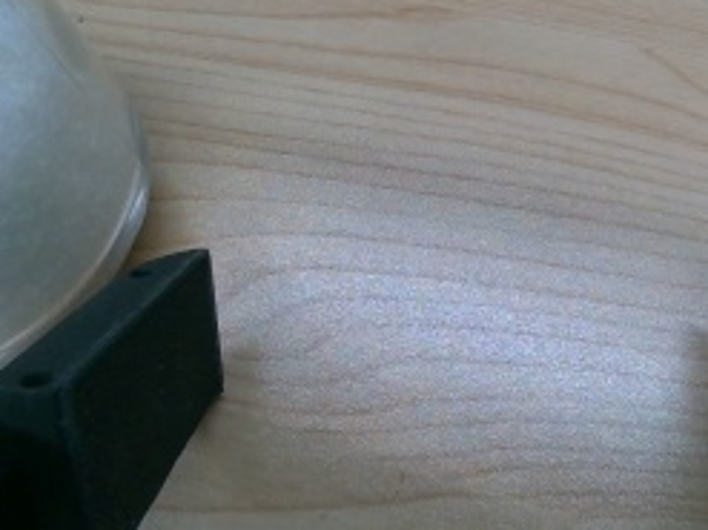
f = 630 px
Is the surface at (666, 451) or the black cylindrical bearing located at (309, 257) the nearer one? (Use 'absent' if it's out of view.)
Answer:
absent
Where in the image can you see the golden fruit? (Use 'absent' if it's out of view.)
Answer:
absent
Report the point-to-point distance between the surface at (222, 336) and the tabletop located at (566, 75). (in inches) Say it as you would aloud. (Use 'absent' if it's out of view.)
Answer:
Four inches
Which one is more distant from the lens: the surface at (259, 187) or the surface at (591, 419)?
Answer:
The surface at (259, 187)
